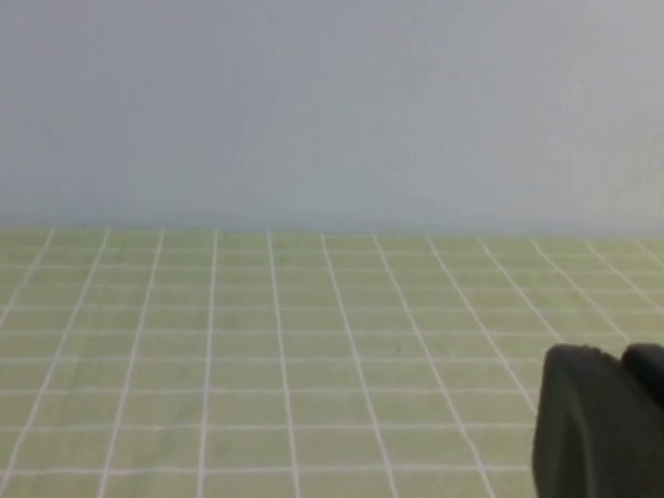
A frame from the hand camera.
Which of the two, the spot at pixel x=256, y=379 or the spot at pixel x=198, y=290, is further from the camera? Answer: The spot at pixel x=198, y=290
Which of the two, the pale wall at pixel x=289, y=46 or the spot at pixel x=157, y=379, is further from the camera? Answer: The pale wall at pixel x=289, y=46
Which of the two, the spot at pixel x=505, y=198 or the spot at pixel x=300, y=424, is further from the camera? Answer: The spot at pixel x=505, y=198
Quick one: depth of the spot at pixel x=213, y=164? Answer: 79.1 cm
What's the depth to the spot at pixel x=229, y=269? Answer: 73.1 cm
